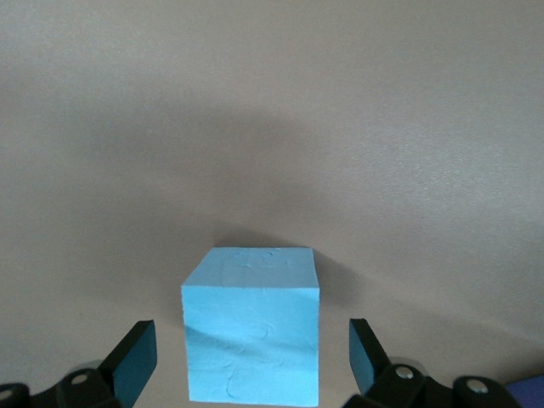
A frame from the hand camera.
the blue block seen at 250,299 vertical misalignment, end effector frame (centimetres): up: 2.1
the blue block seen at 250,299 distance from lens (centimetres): 14.2
